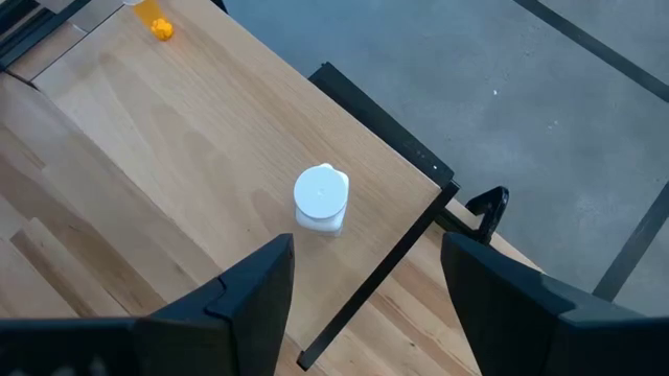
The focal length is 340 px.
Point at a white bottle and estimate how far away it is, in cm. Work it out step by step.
Pixel: (320, 198)
Edges: (313, 230), (327, 163)
Apparent span = sqrt((327 - 313)^2 + (230 - 163)^2) = 68 px
Real span: about 5.2 cm
Distance = focal length * real span / apparent span = 340 * 5.2 / 68 = 26.0 cm
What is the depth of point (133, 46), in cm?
35.4
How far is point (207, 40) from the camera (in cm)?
35.6
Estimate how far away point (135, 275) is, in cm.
44.8
